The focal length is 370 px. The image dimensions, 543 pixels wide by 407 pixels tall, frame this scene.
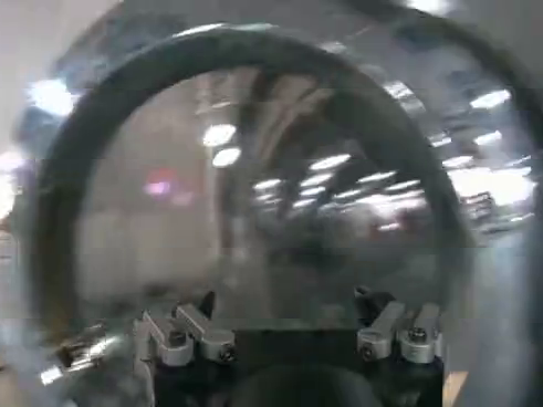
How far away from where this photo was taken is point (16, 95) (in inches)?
119.35

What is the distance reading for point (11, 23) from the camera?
9.996ft

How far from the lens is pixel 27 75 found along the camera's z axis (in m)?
3.092

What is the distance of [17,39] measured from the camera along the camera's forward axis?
10.048ft

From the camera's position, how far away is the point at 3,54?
9.840ft
